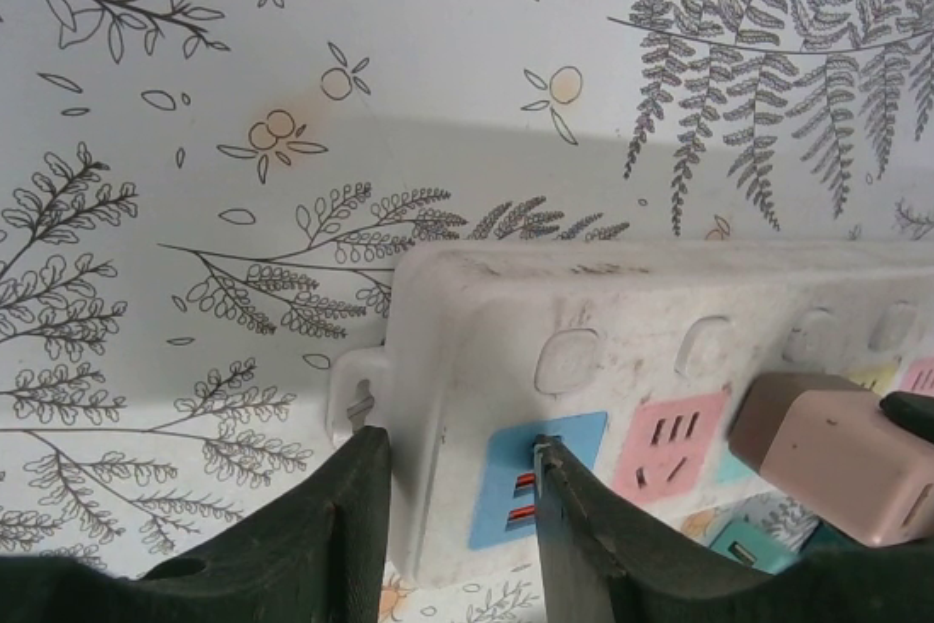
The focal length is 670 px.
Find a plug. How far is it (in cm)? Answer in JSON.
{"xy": [812, 433], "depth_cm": 16.5}
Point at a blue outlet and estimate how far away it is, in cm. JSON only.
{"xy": [506, 497], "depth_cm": 15.4}
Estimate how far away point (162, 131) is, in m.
0.113
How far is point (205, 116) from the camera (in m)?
0.115
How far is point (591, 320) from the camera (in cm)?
14.0
